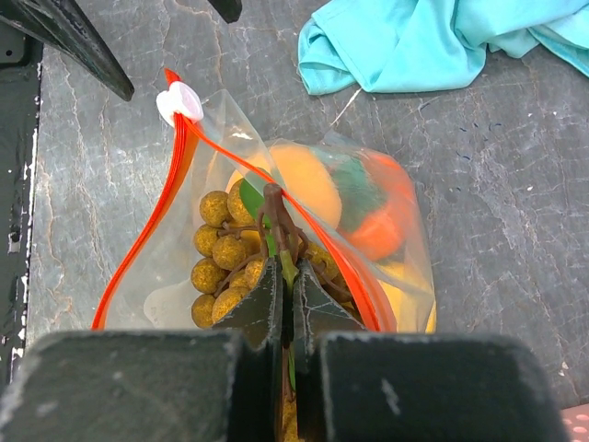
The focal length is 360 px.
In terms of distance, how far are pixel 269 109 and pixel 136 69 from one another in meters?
0.140

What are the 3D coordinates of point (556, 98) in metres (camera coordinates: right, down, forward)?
(0.254, -0.120, 0.345)

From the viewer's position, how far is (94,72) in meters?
0.139

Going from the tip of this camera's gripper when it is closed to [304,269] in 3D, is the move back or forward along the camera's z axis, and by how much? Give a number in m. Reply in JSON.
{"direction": "back", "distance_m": 0.023}

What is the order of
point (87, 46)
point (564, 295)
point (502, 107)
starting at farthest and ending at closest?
point (502, 107) → point (564, 295) → point (87, 46)

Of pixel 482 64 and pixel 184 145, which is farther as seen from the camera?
pixel 482 64

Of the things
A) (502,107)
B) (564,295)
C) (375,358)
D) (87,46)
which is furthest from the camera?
(502,107)

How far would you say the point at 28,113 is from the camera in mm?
353

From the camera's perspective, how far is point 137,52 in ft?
1.176

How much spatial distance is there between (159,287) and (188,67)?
0.711 ft

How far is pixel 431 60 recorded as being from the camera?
1.085 feet

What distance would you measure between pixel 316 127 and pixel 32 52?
298 millimetres

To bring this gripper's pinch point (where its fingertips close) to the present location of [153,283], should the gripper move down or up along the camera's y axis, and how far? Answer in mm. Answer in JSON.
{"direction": "down", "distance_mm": 40}

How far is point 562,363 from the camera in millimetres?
318

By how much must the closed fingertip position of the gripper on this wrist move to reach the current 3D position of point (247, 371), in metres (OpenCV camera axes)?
(-0.004, 0.000, -0.109)

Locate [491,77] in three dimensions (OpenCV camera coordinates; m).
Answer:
(0.194, -0.141, 0.348)

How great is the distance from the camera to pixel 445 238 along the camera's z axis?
0.332 m

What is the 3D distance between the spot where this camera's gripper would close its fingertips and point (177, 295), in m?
0.217

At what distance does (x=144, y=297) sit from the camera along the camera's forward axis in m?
0.333

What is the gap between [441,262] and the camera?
1.082 ft

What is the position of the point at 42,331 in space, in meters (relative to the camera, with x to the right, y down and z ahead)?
(-0.233, 0.101, 0.329)

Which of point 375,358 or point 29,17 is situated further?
point 29,17

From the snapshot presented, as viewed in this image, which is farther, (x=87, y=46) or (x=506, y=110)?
(x=506, y=110)

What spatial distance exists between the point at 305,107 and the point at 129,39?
0.193m

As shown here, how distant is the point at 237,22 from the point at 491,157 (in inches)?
11.13

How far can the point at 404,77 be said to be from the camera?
0.331 metres

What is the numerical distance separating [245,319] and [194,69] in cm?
33.3
